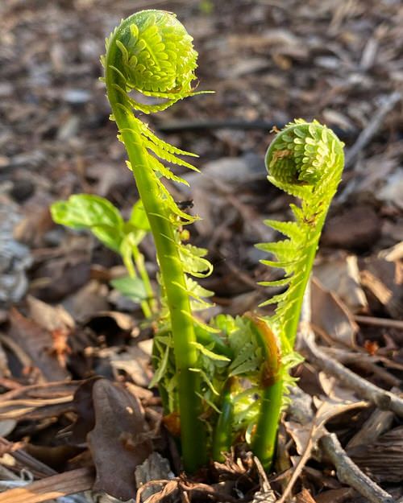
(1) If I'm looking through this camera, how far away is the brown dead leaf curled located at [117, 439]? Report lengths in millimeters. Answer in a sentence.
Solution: The brown dead leaf curled located at [117, 439] has a depth from the camera of 349 mm.
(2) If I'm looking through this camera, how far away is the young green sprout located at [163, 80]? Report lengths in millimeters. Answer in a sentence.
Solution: The young green sprout located at [163, 80] has a depth from the camera of 271 mm.
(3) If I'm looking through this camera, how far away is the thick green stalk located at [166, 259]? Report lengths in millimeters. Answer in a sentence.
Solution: The thick green stalk located at [166, 259] has a depth from the camera of 297 mm.
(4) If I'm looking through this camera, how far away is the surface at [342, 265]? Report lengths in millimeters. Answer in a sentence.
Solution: The surface at [342, 265] has a depth from the camera of 459 mm.
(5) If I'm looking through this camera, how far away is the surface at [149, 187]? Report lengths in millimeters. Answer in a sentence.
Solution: The surface at [149, 187] has a depth from the camera of 286 mm.
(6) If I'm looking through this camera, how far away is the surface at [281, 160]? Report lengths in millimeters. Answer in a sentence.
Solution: The surface at [281, 160] has a depth from the camera of 294 mm.
